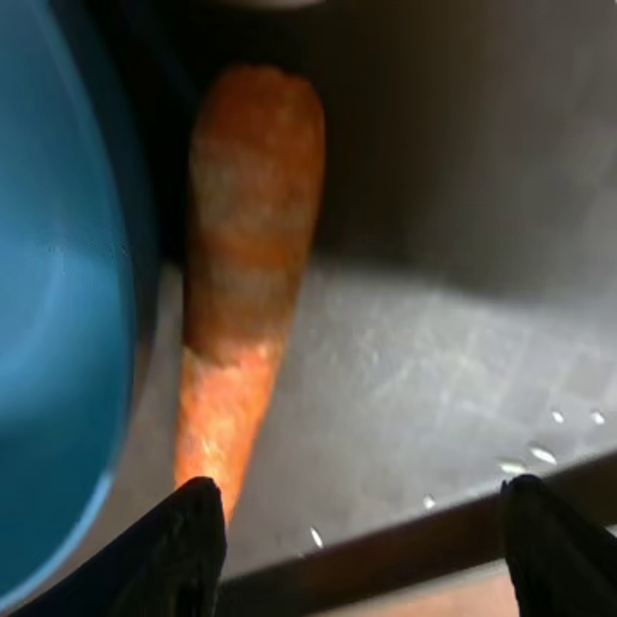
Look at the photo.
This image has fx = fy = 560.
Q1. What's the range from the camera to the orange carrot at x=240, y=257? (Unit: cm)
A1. 11.5 centimeters

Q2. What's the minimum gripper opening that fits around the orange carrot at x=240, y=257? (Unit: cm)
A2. 2.4 centimeters

